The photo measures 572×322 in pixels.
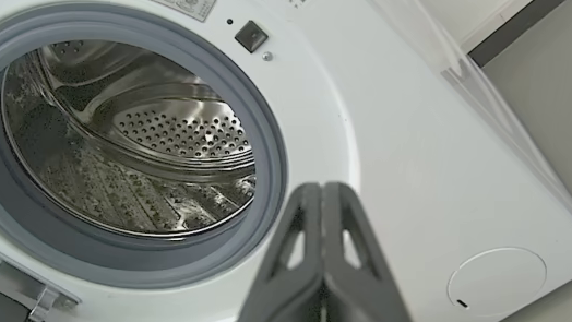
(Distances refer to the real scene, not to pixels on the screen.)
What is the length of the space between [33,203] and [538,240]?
22.74 inches

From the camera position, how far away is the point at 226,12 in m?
0.47

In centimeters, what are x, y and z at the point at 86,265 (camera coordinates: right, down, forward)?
(-23.5, 12.4, 64.7)

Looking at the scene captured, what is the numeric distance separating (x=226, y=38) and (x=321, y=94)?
0.10 m

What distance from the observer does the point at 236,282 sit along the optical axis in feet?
2.12

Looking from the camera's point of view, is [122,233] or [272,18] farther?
[122,233]

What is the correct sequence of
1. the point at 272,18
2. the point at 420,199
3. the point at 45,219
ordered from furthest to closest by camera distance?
the point at 45,219 → the point at 420,199 → the point at 272,18

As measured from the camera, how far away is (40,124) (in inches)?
30.93

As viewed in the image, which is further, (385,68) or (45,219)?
(45,219)

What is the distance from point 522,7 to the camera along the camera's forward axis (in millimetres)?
1013

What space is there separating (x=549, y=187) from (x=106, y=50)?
670 millimetres

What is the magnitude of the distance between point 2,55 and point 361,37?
318 millimetres

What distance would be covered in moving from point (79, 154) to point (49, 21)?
0.42 metres

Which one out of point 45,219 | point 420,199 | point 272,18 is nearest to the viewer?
point 272,18

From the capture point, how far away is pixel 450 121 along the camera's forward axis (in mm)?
494

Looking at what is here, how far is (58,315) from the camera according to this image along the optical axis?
672 mm

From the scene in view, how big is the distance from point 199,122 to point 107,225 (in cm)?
27.8

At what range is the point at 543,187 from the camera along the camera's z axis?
0.54 m

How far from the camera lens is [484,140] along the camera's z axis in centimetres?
50.4

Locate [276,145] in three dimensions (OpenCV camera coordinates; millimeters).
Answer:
(-10, -15, 538)

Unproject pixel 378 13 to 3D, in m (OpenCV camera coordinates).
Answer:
(0.075, -0.122, 0.442)

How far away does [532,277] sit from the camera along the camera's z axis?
1.982 ft

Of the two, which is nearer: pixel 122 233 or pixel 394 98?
pixel 394 98
